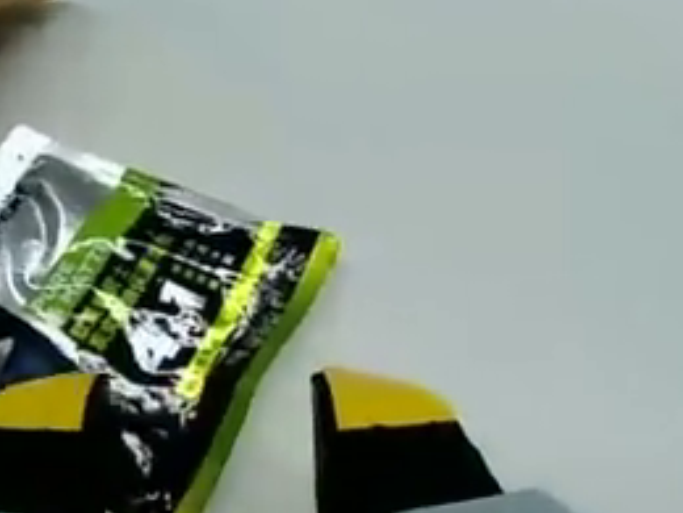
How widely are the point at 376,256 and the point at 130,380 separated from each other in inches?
3.80

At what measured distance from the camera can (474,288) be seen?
0.652 ft

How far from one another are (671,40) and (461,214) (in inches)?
7.38

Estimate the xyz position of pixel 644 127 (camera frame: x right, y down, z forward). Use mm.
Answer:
(150, -51, 235)

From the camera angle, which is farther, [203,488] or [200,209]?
[200,209]

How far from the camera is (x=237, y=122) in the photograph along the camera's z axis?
0.760 feet

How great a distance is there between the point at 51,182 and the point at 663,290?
0.846ft

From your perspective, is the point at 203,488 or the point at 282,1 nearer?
the point at 203,488

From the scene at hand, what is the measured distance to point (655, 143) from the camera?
0.759 ft

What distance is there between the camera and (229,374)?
0.178 meters

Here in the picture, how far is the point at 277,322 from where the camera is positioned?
18.7cm

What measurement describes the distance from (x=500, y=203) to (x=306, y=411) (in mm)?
108

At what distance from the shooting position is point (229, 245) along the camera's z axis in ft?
0.659

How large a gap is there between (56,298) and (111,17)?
0.567ft

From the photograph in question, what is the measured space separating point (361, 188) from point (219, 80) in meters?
0.089

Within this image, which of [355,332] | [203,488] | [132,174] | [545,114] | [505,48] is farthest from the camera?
[505,48]

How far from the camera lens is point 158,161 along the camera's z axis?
0.221 metres

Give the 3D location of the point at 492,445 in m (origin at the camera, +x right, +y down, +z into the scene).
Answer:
(0.052, 0.063, 0.172)

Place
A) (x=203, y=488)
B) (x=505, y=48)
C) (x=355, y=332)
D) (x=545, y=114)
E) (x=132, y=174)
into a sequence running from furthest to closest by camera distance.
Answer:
(x=505, y=48), (x=545, y=114), (x=132, y=174), (x=355, y=332), (x=203, y=488)

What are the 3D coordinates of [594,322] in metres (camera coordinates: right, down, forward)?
(0.095, 0.028, 0.192)

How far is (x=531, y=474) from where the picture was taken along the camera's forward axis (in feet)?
0.550

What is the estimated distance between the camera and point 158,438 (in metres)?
0.167
